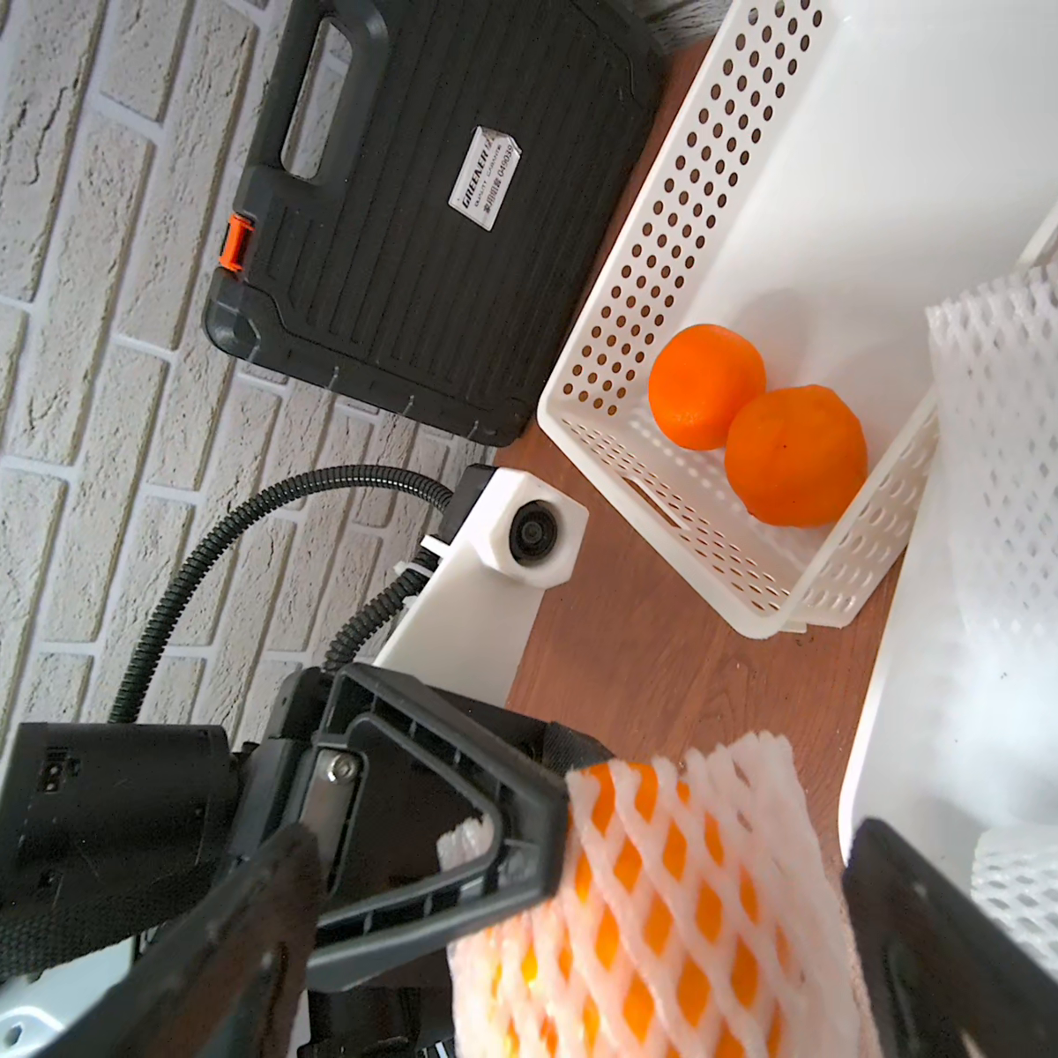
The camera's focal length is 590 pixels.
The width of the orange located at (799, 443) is 7.0 cm.
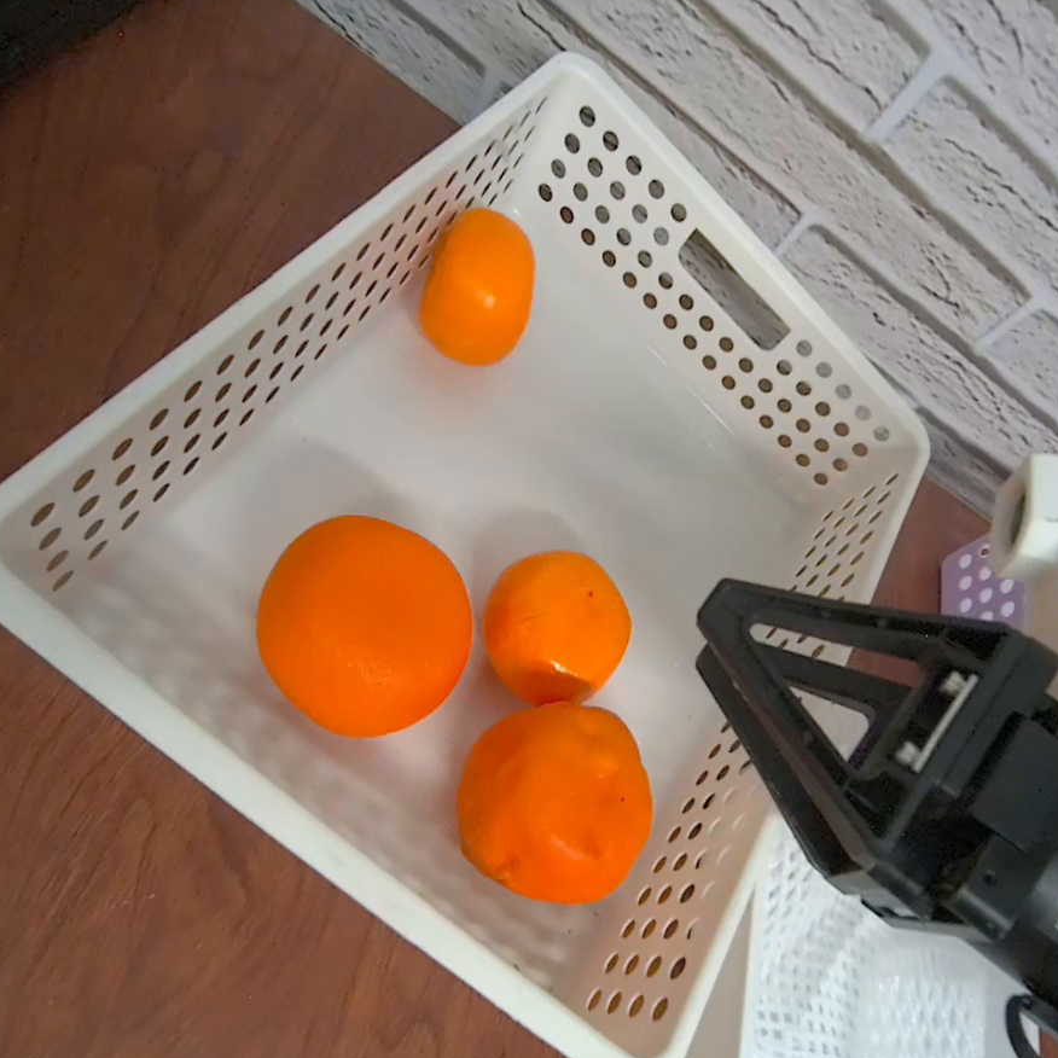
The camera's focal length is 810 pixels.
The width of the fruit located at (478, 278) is 4.6 cm.
